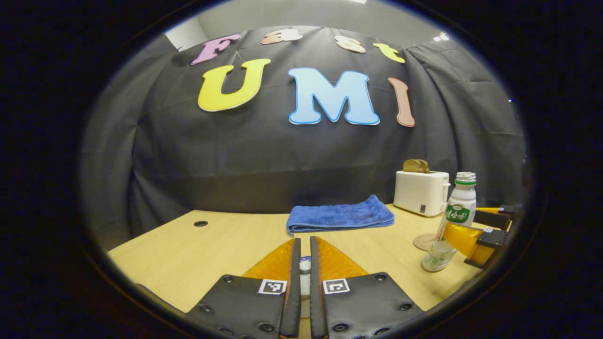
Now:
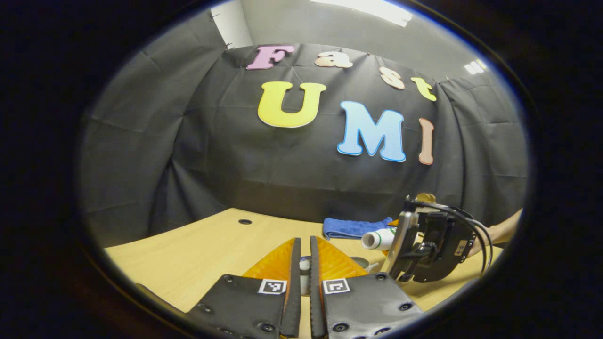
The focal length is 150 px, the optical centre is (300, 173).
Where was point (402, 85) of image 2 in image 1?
[363, 50]
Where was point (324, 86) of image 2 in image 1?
[268, 60]
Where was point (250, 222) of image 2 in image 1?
[206, 223]
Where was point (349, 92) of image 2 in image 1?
[299, 60]
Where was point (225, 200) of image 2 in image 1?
[187, 204]
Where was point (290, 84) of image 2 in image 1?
[231, 67]
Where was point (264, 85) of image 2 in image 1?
[205, 75]
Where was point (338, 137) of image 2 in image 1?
[289, 107]
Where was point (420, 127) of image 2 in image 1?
[391, 87]
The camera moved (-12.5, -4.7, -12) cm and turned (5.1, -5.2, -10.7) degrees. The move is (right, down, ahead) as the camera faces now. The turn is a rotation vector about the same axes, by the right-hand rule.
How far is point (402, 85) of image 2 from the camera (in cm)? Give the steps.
In image 1: (363, 50)
Lens distortion: too large to triangulate
Depth by eye ≈ 70.8 cm
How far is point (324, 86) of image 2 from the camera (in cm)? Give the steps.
In image 1: (268, 60)
Lens distortion: too large to triangulate
Depth by eye ≈ 70.7 cm
